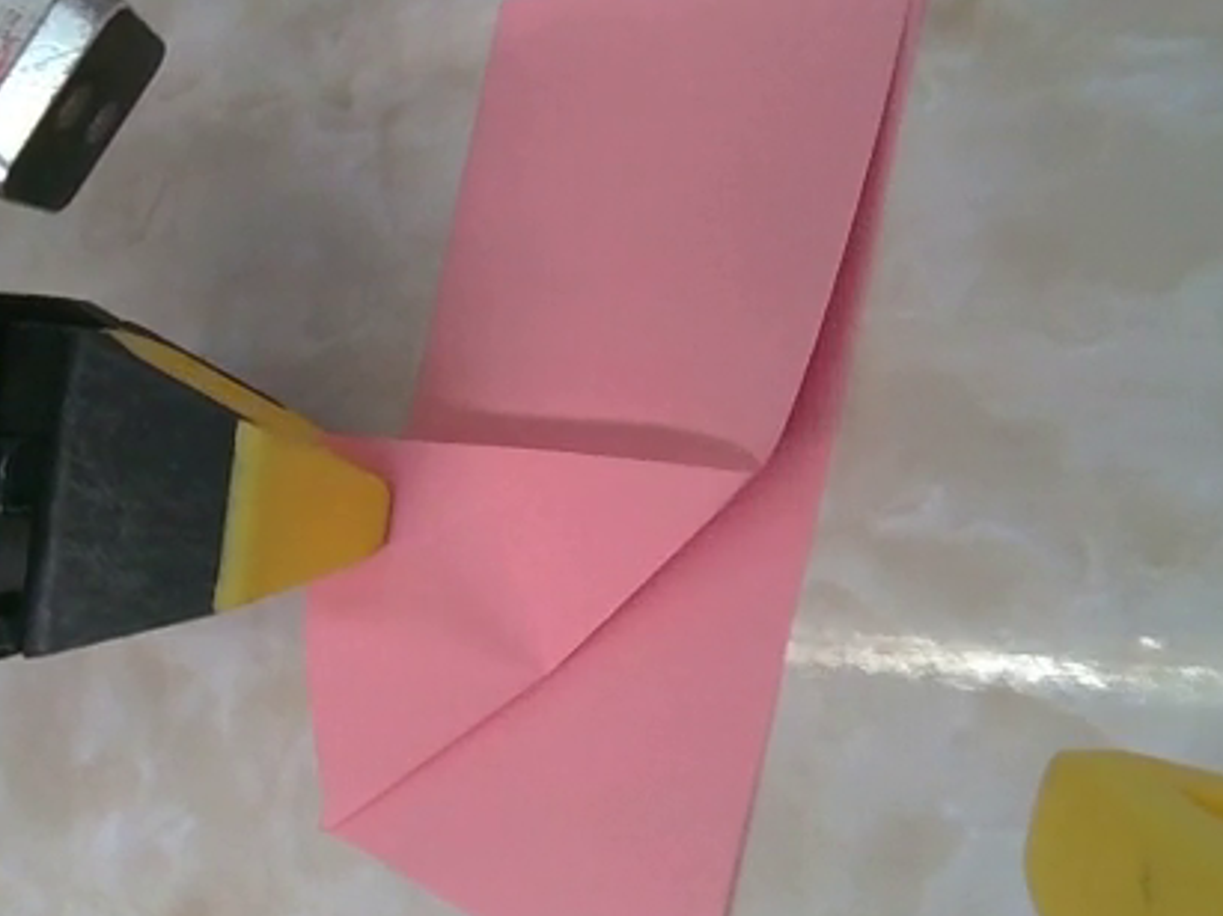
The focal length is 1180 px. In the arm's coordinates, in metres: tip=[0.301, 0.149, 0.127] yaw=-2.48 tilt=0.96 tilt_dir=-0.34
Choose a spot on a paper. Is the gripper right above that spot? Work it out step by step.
Paper: at (546, 679)
Where the gripper would land: (923, 771)
Offset right in the picture ~ -0.070 m
Offset up in the picture ~ 0.018 m
Picture right, in the arm's axes = (cos(yaw), sin(yaw)) = (cos(-2.48), sin(-2.48)) = (-0.789, -0.614)
Picture up, in the arm's axes = (-sin(yaw), cos(yaw)) = (0.614, -0.789)
Move = offset right * picture right + offset up * picture up = -0.070 * (-0.789, -0.614) + 0.018 * (0.614, -0.789) = (0.066, 0.029) m
Goal = tip + move = (0.301, 0.149) + (0.066, 0.029) = (0.367, 0.178) m
Distance to move = sqrt(0.066**2 + 0.029**2) = 0.072 m
Lined up (within 0.02 m)? 0.072 >= 0.02, so no
